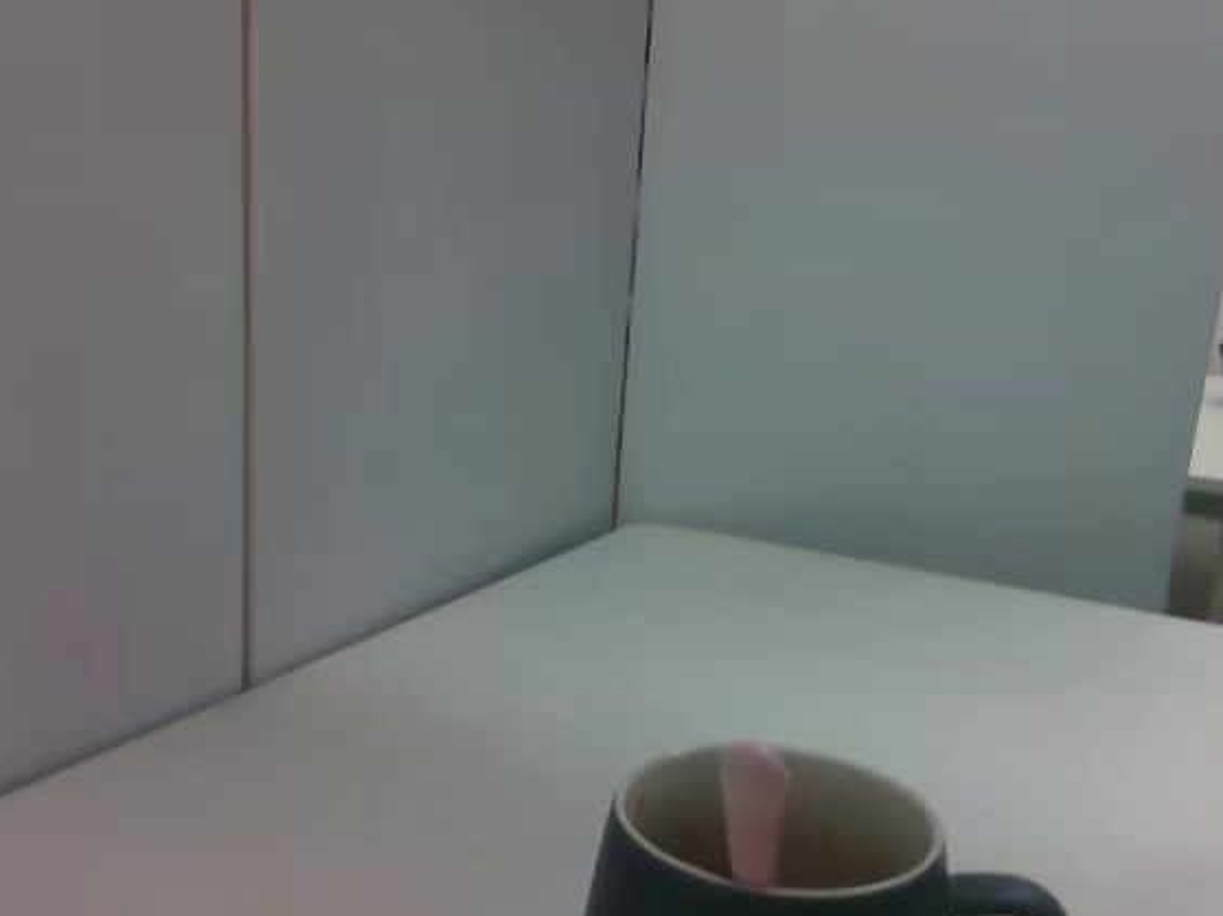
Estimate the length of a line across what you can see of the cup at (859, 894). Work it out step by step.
Physical size ~ 11.1 cm
Endpoints: (590, 894), (1048, 894)
Size in pixels = 1048 - 590 = 458 px
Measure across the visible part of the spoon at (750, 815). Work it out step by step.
Physical size ~ 1.6 cm
Endpoints: (724, 815), (783, 815)
Size in pixels = 783 - 724 = 59 px
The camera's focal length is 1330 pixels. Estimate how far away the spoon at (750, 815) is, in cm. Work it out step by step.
Distance from the camera = focal length * physical size / size in pixels = 1330 * 1.6 / 59 = 36.1 cm
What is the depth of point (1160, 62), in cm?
81.9
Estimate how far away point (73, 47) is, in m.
0.463
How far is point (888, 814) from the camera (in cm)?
34.1
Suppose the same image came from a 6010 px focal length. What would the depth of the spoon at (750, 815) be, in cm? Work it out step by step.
Distance from the camera = focal length * physical size / size in pixels = 6010 * 1.6 / 59 = 163.0 cm
